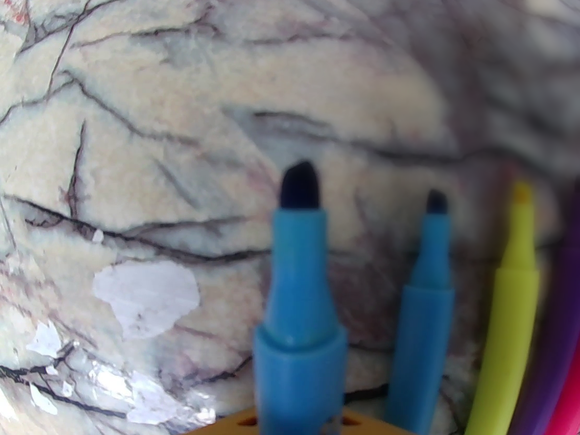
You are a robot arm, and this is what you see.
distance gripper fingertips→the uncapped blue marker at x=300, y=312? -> 56 millimetres
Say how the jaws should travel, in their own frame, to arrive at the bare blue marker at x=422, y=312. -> 29 millimetres right; 25 millimetres up; 5 millimetres forward
